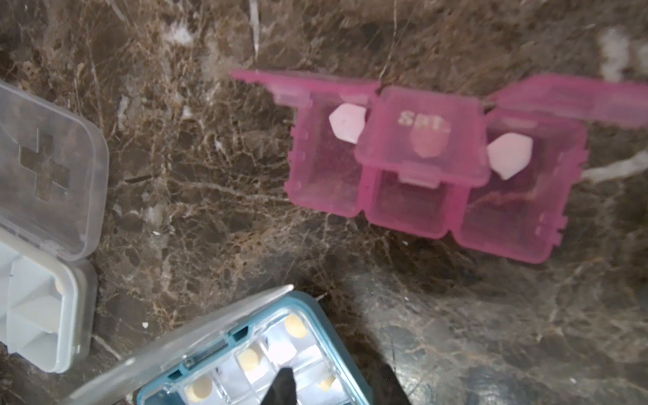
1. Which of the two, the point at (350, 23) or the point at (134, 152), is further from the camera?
The farther one is the point at (134, 152).
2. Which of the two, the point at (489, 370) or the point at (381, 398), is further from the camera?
The farther one is the point at (489, 370).
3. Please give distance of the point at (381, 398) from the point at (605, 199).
They're about 9.6 centimeters apart.
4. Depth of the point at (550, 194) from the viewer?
8.4 centimeters from the camera.
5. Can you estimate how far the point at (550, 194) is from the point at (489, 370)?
That's roughly 7.0 centimeters.
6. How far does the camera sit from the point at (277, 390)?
Looks like 7.9 centimeters.
